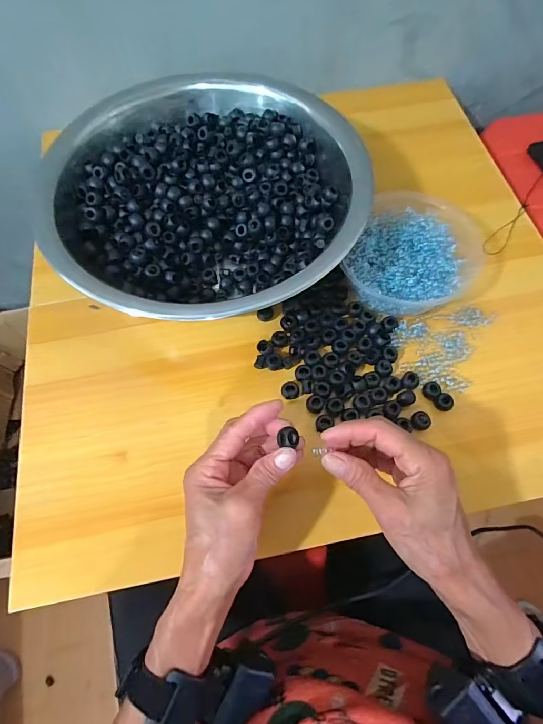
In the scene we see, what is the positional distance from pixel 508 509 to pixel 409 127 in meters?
0.726

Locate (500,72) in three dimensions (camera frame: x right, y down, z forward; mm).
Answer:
(339, -428, 591)

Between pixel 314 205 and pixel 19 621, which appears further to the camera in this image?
pixel 19 621

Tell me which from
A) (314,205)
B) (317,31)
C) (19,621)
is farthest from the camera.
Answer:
(19,621)

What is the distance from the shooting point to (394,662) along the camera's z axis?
0.325 meters

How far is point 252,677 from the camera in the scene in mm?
283

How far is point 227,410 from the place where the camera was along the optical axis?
1.283 feet

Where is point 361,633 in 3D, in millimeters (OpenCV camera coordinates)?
(81, 244, 358)

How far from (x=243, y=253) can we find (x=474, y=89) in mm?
471

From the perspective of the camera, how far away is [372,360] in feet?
1.303

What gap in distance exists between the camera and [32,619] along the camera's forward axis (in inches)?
28.82

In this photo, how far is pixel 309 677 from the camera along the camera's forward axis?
310 mm

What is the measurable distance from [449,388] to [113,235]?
1.228 ft

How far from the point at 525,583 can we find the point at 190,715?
0.729 meters

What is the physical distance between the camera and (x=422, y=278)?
410 millimetres

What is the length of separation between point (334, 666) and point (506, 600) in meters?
0.160

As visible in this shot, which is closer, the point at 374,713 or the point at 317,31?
the point at 374,713

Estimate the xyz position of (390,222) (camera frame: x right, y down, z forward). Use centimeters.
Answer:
(12.9, -15.1, 43.1)

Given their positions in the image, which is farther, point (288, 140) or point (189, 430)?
point (288, 140)

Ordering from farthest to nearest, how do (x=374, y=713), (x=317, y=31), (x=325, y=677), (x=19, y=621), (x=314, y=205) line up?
(x=19, y=621) > (x=317, y=31) > (x=314, y=205) > (x=325, y=677) > (x=374, y=713)

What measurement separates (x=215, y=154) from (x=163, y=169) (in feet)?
0.202

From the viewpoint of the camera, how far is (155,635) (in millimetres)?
265

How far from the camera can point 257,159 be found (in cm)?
45.4
